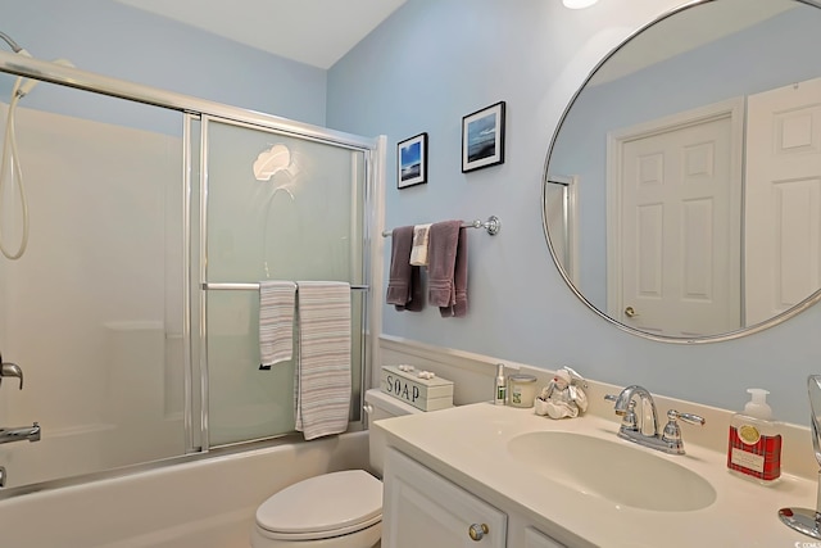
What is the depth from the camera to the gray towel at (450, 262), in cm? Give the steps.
Opposite edges: (447, 221), (447, 316)
Actual span parallel to the image plane ≈ 34.8 cm
Span in pixels = 316 - 221 = 95 px
Focal length ≈ 440 px
Depth = focal length × actual span / span in pixels = 440 × 34.8 / 95 = 161.2 cm
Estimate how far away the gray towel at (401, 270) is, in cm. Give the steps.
Opposite edges: (406, 226), (406, 310)
Actual span parallel to the image plane ≈ 35.2 cm
Span in pixels = 310 - 226 = 84 px
Depth = focal length × actual span / span in pixels = 440 × 35.2 / 84 = 184.4 cm
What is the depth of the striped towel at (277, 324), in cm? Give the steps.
Opposite edges: (277, 280), (276, 364)
Actual span parallel to the image plane ≈ 34.5 cm
Span in pixels = √((277 - 276)² + (364 - 280)²) = 84 px
Depth = focal length × actual span / span in pixels = 440 × 34.5 / 84 = 180.7 cm
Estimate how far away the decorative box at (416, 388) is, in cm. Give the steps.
Opposite edges: (380, 377), (453, 399)
Actual span parallel to the image plane ≈ 28.0 cm
Span in pixels = √((453 - 380)² + (399 - 377)²) = 76 px
Depth = focal length × actual span / span in pixels = 440 × 28.0 / 76 = 162.1 cm
